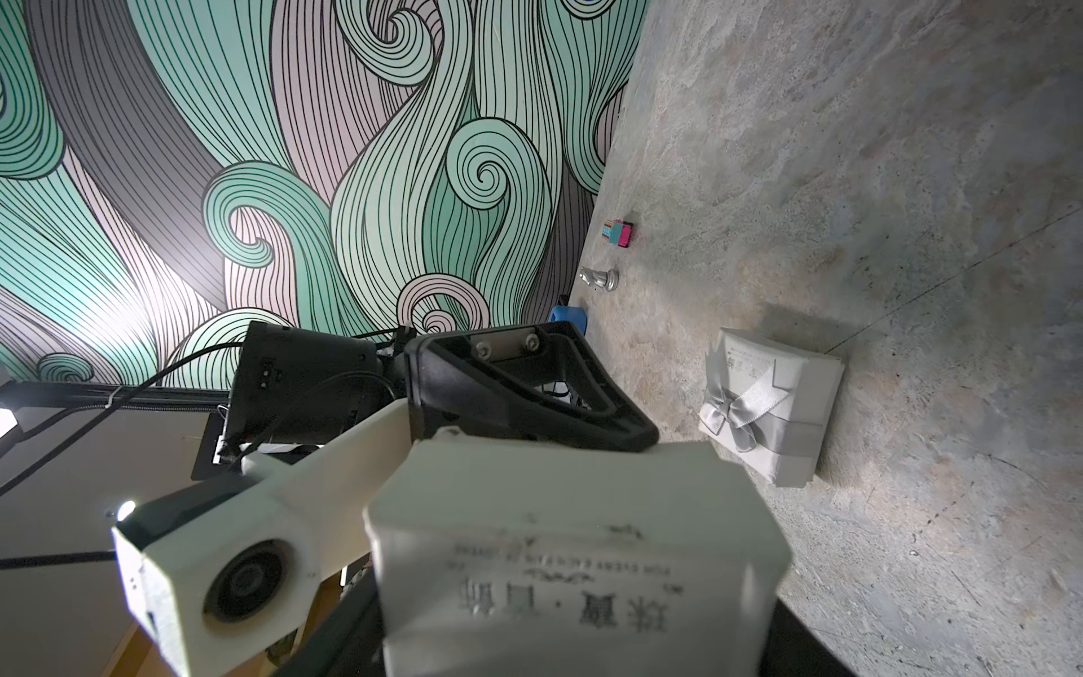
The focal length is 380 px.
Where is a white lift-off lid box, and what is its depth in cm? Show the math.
Pixel: (558, 560)
Opposite edges: (373, 554), (789, 554)
Span in pixels = 789 - 373 = 416 px
Real span ≈ 7.0 cm
Distance = focal length × real span / span in pixels = 380 × 7.0 / 416 = 6.4 cm
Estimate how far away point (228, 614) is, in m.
0.102
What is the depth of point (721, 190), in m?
0.341
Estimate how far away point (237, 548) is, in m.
0.102
